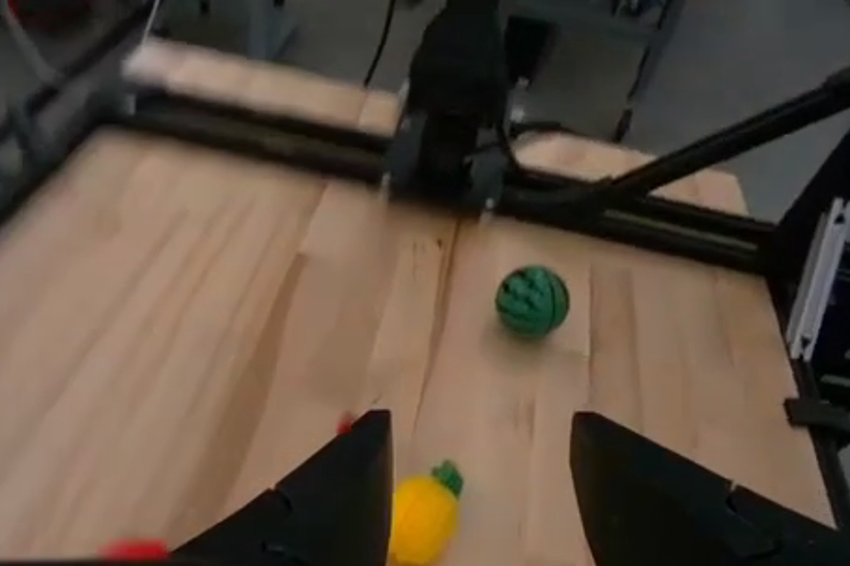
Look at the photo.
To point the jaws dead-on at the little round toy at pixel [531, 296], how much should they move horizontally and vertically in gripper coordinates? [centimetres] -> Move the gripper 7.1 cm right and 7.8 cm down.
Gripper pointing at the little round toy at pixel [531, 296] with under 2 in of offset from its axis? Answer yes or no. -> no
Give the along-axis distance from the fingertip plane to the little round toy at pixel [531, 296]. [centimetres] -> Roughly 38.3 cm.
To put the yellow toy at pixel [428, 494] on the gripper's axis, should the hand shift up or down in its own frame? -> In the end effector's frame, pointing straight at the yellow toy at pixel [428, 494] requires the gripper to move down.
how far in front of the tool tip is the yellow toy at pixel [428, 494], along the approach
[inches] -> The yellow toy at pixel [428, 494]: 9.1 in.
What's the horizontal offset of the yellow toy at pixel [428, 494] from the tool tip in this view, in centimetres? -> Roughly 1.2 cm left.
